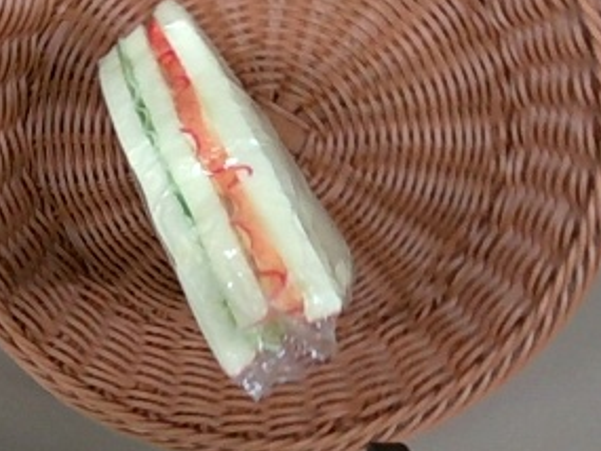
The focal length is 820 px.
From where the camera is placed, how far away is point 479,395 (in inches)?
14.88

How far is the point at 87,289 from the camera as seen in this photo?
392mm

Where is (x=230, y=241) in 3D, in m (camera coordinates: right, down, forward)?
(-0.025, 0.005, 0.289)

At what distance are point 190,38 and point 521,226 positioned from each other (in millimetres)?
170

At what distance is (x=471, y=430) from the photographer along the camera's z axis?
17.83 inches

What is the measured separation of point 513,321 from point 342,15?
15.2cm

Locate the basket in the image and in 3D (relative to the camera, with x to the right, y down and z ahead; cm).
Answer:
[479, 55], at (7.7, -7.4, 36.7)

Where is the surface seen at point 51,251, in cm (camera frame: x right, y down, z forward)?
(-11.9, 1.3, 38.1)

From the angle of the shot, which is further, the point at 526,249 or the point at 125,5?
the point at 526,249

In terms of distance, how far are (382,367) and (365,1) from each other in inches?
6.68

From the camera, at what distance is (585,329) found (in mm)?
437

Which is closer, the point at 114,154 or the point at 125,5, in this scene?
the point at 125,5

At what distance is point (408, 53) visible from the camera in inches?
14.08

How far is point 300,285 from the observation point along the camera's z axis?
282mm

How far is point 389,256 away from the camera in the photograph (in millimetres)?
398

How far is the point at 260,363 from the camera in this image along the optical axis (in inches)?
11.14

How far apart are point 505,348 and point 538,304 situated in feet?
0.079

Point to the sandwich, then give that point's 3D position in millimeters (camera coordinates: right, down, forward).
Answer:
(218, 182), at (-30, -16, 298)
